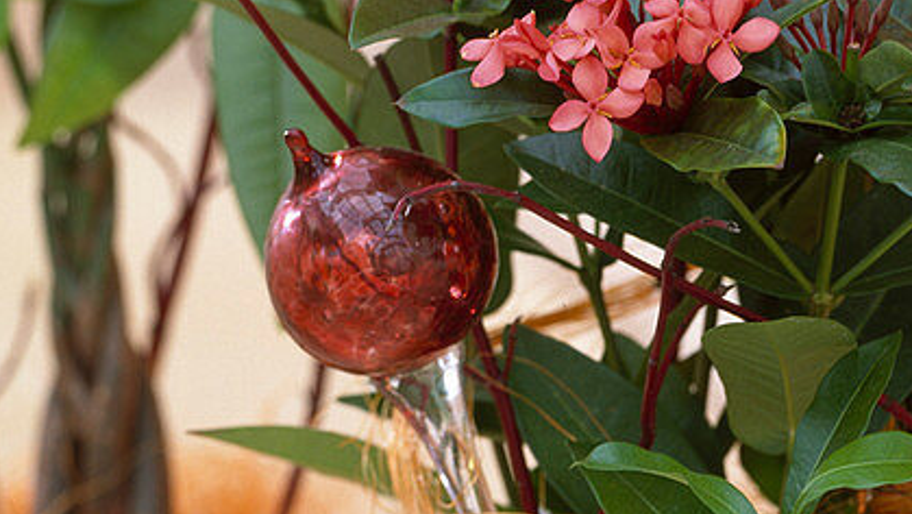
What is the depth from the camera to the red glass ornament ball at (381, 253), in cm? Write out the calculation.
Edge pixels: (383, 148), (383, 375)
Actual span parallel to the image plane ≈ 4.2 cm
Apparent span = 375 - 148 = 227 px
Focal length ≈ 6950 px
Distance = focal length · actual span / apparent span = 6950 · 4.2 / 227 = 128.6 cm
